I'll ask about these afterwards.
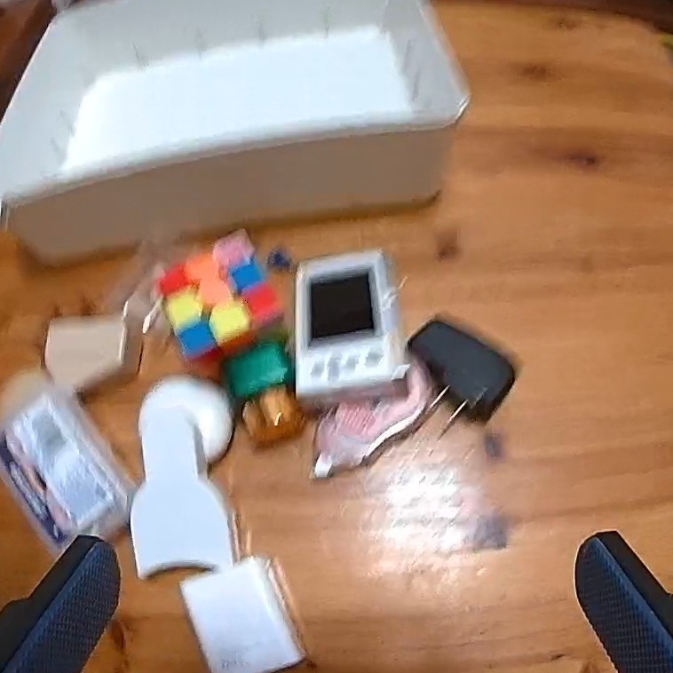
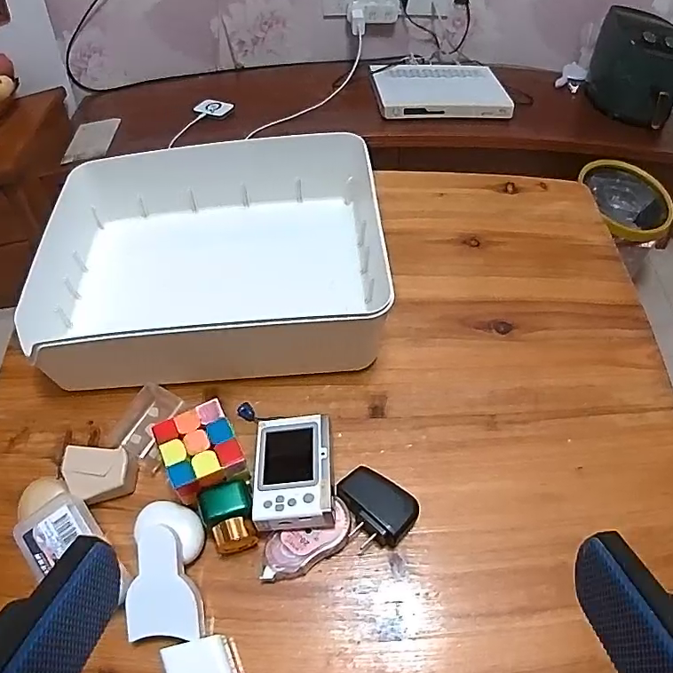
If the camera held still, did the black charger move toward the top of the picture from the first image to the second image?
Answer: no
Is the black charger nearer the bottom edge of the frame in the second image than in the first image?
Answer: yes
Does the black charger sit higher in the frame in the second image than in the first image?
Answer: no
